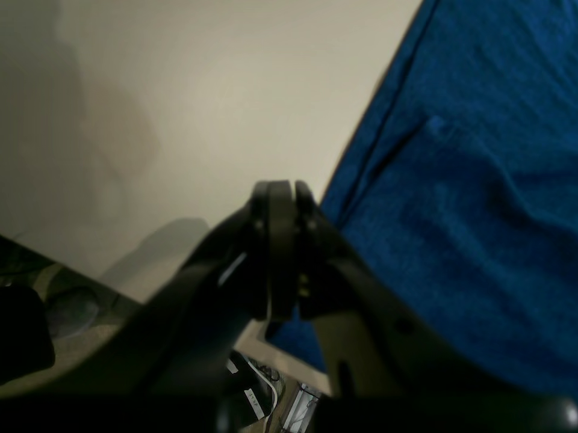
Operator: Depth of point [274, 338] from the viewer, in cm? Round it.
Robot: around 17 cm
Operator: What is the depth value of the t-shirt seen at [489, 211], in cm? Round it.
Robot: around 19 cm
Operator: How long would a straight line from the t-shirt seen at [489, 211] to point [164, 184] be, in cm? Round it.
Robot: around 19 cm
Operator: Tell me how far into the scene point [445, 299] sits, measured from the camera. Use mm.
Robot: around 188 mm
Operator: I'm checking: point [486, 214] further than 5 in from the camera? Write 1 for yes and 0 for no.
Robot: 1
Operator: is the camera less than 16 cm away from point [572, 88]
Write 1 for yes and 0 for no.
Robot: 0
